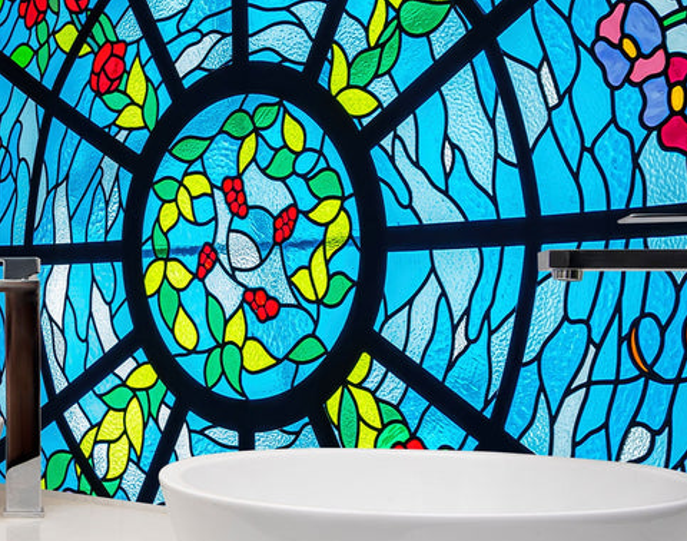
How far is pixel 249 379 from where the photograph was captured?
1509 mm

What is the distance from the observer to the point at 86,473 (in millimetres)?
1669

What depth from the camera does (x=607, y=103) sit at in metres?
1.27

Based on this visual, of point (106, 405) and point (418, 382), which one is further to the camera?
point (106, 405)

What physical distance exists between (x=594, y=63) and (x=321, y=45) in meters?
0.36

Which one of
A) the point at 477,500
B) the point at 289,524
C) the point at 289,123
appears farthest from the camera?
the point at 289,123

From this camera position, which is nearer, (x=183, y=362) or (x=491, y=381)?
(x=491, y=381)

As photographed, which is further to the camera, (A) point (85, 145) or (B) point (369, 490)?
(A) point (85, 145)

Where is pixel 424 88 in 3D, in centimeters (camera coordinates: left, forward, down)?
(-10, 138, -22)

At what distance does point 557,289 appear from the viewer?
1.28 meters

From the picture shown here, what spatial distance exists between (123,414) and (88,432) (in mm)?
82

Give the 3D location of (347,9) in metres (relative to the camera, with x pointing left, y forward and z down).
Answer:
(0.00, 1.44, -0.33)

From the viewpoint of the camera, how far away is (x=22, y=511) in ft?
4.98

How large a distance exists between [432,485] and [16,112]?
953 millimetres

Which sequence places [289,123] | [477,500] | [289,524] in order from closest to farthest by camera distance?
[289,524] → [477,500] → [289,123]

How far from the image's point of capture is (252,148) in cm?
152

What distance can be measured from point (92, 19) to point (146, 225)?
13.0 inches

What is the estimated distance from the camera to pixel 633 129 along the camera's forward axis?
1.25 metres

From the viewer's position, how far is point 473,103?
135 centimetres

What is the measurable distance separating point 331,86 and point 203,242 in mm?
286

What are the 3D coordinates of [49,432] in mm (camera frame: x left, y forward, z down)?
(459, 1714, 253)

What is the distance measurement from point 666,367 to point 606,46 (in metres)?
0.36

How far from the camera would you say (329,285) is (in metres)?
1.45
